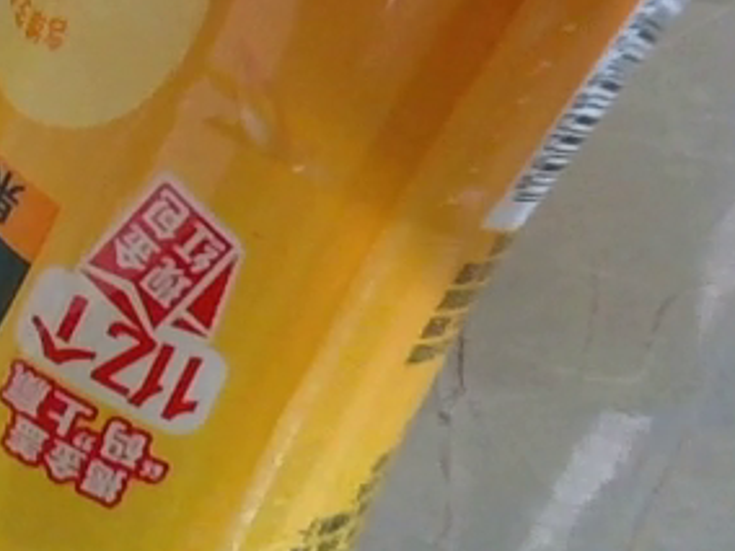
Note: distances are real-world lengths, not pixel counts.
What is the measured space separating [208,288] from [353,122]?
0.055 ft

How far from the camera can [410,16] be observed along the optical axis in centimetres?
7.2

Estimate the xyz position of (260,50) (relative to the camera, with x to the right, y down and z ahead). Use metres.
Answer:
(-0.008, -0.016, 0.072)

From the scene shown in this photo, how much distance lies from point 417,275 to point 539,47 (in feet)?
0.066

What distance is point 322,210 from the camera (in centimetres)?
7.7

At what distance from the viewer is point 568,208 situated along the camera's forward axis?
13.5 centimetres

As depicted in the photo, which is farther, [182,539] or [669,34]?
[669,34]

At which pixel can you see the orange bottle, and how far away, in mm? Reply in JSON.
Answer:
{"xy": [327, 140], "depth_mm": 75}

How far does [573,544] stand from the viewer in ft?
0.489

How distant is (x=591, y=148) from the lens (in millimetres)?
133

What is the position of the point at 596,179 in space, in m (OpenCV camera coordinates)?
(0.028, -0.012, 0.134)

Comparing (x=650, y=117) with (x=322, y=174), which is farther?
(x=650, y=117)

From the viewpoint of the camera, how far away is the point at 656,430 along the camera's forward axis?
0.144 m

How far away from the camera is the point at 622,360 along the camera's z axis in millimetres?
141

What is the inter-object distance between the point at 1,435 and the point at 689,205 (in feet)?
0.298

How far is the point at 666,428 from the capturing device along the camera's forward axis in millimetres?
143
